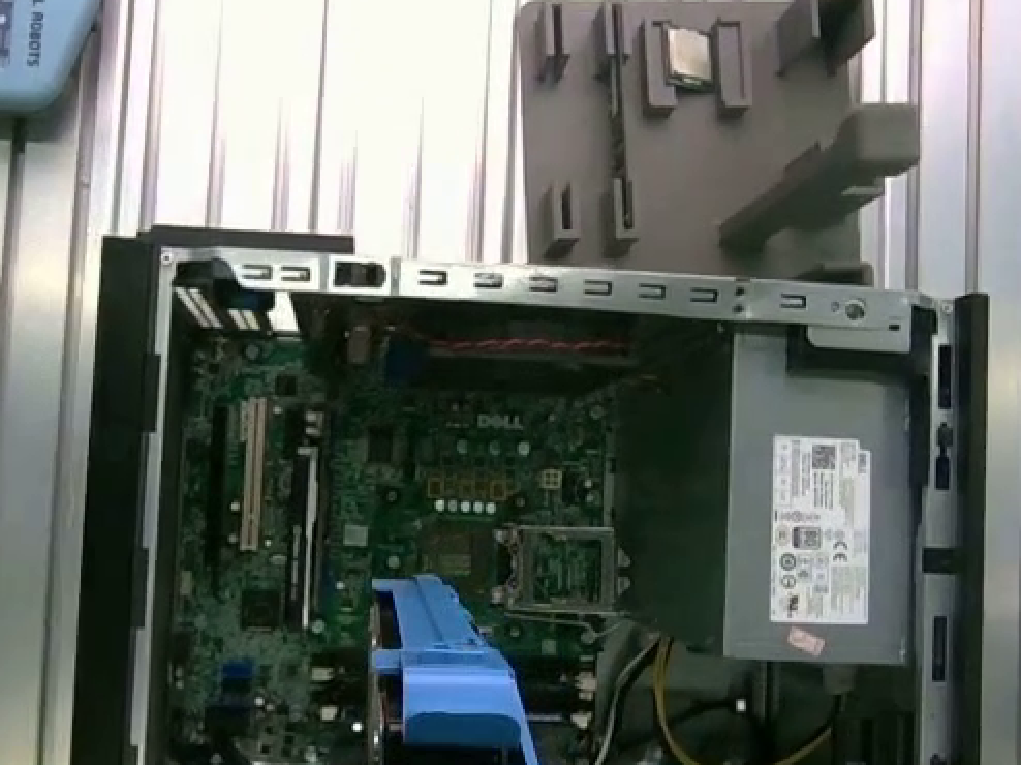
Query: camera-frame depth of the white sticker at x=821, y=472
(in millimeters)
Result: 342
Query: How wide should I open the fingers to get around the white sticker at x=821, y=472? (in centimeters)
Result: 4.2
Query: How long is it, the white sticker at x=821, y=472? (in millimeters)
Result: 77
